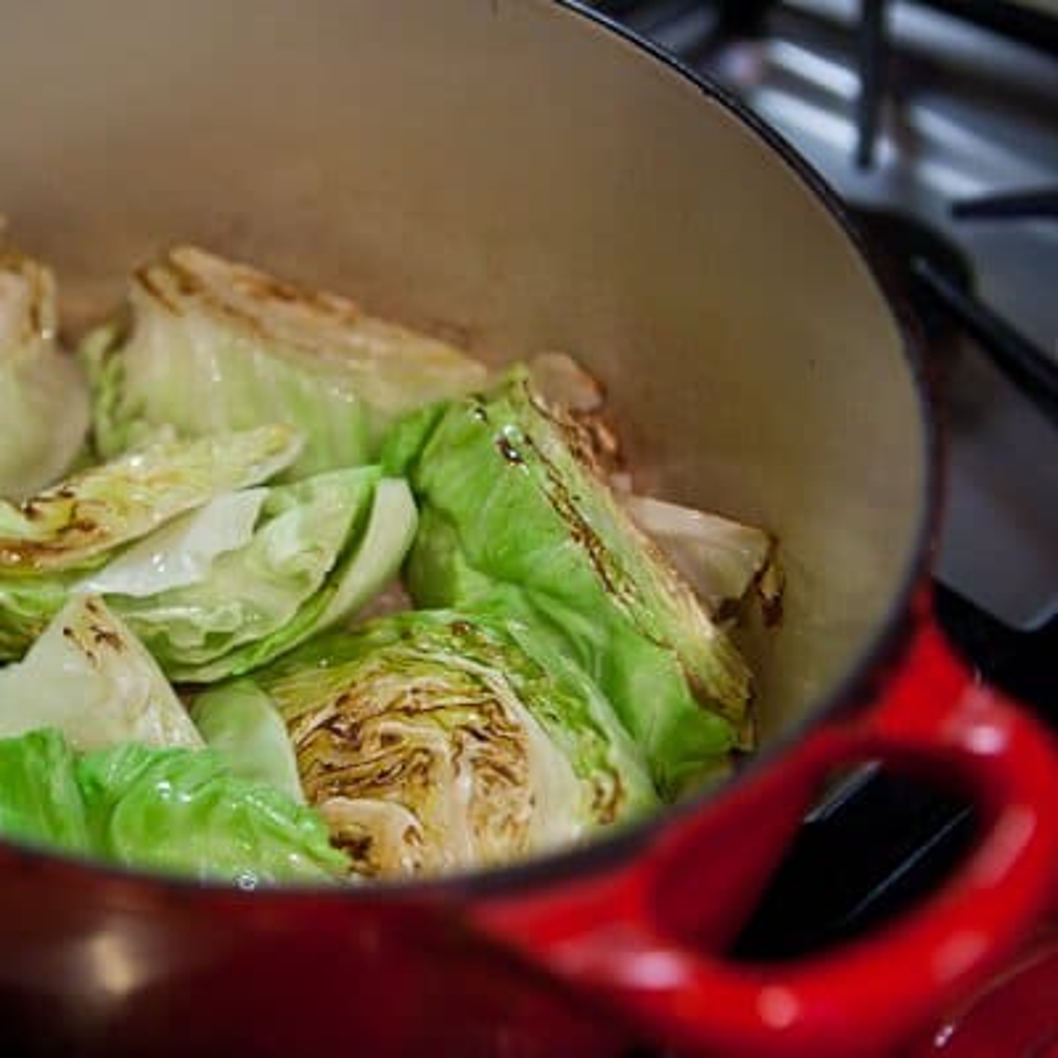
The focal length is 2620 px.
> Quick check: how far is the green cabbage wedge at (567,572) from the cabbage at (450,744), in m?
about 0.045 meters
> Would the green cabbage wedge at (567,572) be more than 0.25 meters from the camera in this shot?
yes
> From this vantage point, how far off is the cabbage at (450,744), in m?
about 0.456 meters
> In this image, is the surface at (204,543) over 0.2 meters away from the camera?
yes
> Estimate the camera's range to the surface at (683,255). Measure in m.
about 0.500 meters
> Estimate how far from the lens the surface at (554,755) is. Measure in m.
about 0.452 meters
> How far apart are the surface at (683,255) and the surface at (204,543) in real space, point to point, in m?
about 0.107 meters
